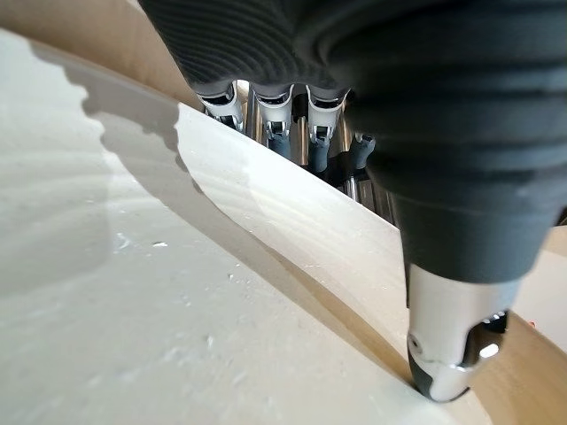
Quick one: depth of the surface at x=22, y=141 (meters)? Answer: 0.086
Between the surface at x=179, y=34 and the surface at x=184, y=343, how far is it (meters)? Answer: 0.087
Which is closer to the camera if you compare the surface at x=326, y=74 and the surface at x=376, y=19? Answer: surface at x=376, y=19
